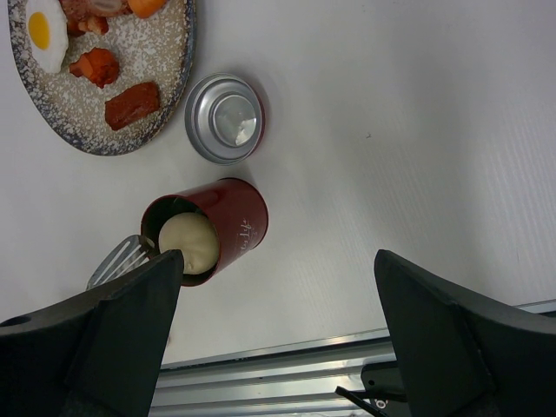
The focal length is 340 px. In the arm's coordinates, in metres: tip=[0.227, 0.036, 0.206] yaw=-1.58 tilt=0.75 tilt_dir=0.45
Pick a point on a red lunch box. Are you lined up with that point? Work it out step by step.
Red lunch box: at (239, 217)
Where the gripper would land if it went straight down: (358, 192)
Error right in the image ≈ -0.098 m
Error up in the image ≈ -0.020 m
Image right, in the arm's axes = (cos(yaw), sin(yaw)) = (cos(-1.58), sin(-1.58)) = (-0.009, -1.000)
Image up, in the arm's axes = (-sin(yaw), cos(yaw)) = (1.000, -0.009)
Move = error right × image right + error up × image up = -0.098 × (-0.009, -1.000) + (-0.020) × (1.000, -0.009) = (-0.019, 0.098) m
Goal = tip + move = (0.227, 0.036) + (-0.019, 0.098) = (0.208, 0.134) m
Length of the move = √((-0.019)² + 0.098²) = 0.100 m
Lined up (within 0.02 m)? 0.100 ≥ 0.02, so no
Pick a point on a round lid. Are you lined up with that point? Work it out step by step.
Round lid: at (224, 117)
Where the gripper would land if it went straight down: (358, 192)
Error right in the image ≈ -0.143 m
Error up in the image ≈ 0.074 m
Image right, in the arm's axes = (cos(yaw), sin(yaw)) = (cos(-1.58), sin(-1.58)) = (-0.009, -1.000)
Image up, in the arm's axes = (-sin(yaw), cos(yaw)) = (1.000, -0.009)
Move = error right × image right + error up × image up = -0.143 × (-0.009, -1.000) + 0.074 × (1.000, -0.009) = (0.075, 0.142) m
Goal = tip + move = (0.227, 0.036) + (0.075, 0.142) = (0.302, 0.178) m
Length of the move = √(0.075² + 0.142²) = 0.161 m
Lined up (within 0.02 m)? 0.161 ≥ 0.02, so no
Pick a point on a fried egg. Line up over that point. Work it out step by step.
Fried egg: at (45, 30)
Where the gripper would land if it went straight down: (358, 192)
Error right in the image ≈ -0.354 m
Error up in the image ≈ 0.175 m
Image right, in the arm's axes = (cos(yaw), sin(yaw)) = (cos(-1.58), sin(-1.58)) = (-0.009, -1.000)
Image up, in the arm's axes = (-sin(yaw), cos(yaw)) = (1.000, -0.009)
Move = error right × image right + error up × image up = -0.354 × (-0.009, -1.000) + 0.175 × (1.000, -0.009) = (0.178, 0.352) m
Goal = tip + move = (0.227, 0.036) + (0.178, 0.352) = (0.405, 0.388) m
Length of the move = √(0.178² + 0.352²) = 0.394 m
Lined up before the move (within 0.02 m)? 0.394 ≥ 0.02, so no
